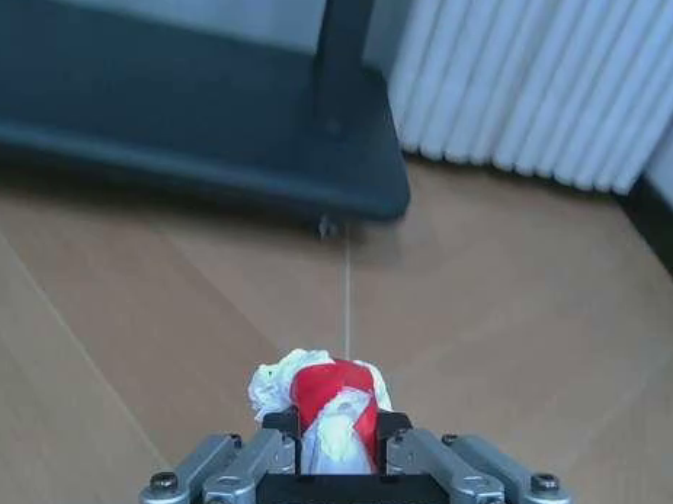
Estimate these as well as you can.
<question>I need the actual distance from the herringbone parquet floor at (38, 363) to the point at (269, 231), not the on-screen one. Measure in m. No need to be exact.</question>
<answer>The herringbone parquet floor at (38, 363) and the point at (269, 231) are 0.28 metres apart.</answer>
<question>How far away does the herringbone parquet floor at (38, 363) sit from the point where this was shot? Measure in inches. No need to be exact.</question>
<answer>The estimated depth of the herringbone parquet floor at (38, 363) from the camera is 16 inches.</answer>
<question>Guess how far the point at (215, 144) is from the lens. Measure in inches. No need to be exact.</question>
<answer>Seen from the camera, the point at (215, 144) lies at a depth of 23 inches.</answer>
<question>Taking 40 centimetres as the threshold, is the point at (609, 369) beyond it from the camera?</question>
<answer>Yes.</answer>
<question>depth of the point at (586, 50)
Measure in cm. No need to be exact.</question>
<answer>In this image, the depth of the point at (586, 50) is roughly 76 centimetres.</answer>
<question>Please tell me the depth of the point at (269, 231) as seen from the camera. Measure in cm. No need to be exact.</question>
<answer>The point at (269, 231) appears at a camera distance of 63 centimetres.</answer>
